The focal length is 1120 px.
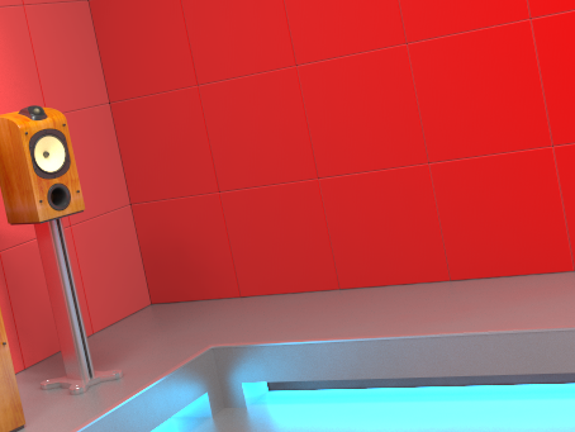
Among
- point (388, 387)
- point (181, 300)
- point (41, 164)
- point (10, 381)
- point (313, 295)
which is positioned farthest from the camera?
point (181, 300)

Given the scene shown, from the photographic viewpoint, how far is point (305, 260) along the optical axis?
5.05 m

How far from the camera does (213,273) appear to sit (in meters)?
5.27

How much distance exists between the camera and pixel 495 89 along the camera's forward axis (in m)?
4.54

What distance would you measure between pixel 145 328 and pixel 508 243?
1.58 meters

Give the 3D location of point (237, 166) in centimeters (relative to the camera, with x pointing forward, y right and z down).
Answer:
(510, -23, -22)

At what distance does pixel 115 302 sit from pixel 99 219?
393mm

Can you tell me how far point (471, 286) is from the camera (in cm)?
462

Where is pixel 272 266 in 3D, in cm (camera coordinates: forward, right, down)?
(513, -7, 23)

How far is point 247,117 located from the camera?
502 cm

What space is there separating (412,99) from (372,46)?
275 mm

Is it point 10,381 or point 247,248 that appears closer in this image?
point 10,381

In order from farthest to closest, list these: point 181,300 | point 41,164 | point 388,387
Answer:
1. point 181,300
2. point 388,387
3. point 41,164

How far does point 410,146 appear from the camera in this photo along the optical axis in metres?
4.74

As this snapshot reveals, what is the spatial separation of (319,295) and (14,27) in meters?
1.77

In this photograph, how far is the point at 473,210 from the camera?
15.4 feet

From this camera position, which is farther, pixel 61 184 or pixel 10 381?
pixel 61 184

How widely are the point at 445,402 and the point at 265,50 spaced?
175cm

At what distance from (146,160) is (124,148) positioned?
128mm

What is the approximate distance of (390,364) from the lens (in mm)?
4091

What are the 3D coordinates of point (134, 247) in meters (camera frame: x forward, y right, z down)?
(5.38, -0.74, 0.15)

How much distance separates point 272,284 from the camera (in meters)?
5.15

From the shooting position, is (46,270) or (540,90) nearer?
(46,270)
